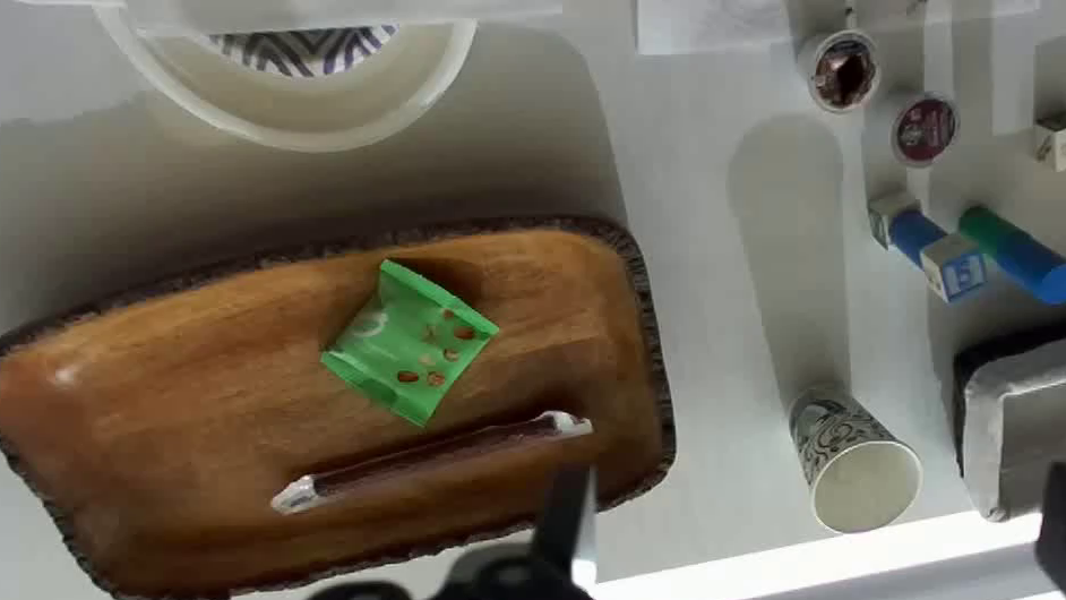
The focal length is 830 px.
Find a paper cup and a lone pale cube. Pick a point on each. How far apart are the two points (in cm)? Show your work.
Paper cup: pixel (857, 459), depth ≈ 62.2 cm
Lone pale cube: pixel (1064, 140), depth ≈ 59.4 cm
Difference across the image ≈ 26.9 cm
Depth difference = 62.2 - 59.4 = 2.8 cm
Straight-line distance = √(difference across the image² + depth difference²) = √(26.9² + 2.8²) = 27.0 cm
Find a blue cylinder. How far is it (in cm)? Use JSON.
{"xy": [913, 233], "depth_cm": 57.9}
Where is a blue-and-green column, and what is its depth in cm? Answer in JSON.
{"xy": [1015, 251], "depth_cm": 58.1}
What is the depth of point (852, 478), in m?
0.631
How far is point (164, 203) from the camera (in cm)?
54.8
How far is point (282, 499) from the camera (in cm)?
64.9
